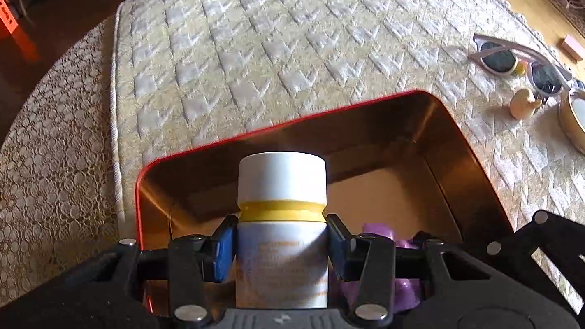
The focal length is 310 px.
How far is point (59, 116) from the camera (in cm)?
26.4
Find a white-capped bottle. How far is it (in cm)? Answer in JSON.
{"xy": [283, 237], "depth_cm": 11.4}
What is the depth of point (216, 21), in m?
0.306
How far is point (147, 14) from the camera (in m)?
0.312
